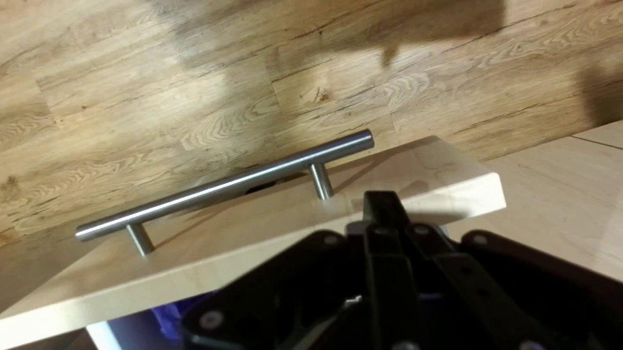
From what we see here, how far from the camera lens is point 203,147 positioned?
3.329ft

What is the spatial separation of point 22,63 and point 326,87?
0.847 metres

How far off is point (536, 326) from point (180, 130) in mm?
1036

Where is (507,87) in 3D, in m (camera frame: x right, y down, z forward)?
(0.498, -0.227, 0.919)

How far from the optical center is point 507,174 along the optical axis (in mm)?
752

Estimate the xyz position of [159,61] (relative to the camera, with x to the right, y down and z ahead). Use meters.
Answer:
(-0.418, -0.308, 0.964)

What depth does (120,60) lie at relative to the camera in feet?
3.185

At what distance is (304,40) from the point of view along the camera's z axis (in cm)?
92.4

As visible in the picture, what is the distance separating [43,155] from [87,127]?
175 mm

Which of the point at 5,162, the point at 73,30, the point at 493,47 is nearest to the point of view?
the point at 493,47

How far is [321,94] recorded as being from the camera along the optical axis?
3.136ft

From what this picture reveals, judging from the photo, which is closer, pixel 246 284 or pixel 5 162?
pixel 246 284

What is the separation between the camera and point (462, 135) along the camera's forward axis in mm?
957

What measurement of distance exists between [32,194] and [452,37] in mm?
1286

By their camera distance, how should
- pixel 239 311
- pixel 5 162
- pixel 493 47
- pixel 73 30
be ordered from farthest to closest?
pixel 5 162
pixel 73 30
pixel 493 47
pixel 239 311

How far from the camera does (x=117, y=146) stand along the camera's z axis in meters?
1.032

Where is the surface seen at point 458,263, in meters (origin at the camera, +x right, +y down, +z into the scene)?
(0.040, 0.025, 0.100)

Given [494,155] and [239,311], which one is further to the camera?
[494,155]

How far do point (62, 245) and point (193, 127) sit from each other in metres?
0.530

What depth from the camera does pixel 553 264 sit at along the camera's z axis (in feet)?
0.350

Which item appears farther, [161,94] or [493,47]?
[161,94]

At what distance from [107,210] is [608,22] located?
143.8 centimetres

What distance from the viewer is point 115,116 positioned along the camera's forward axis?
1011 millimetres
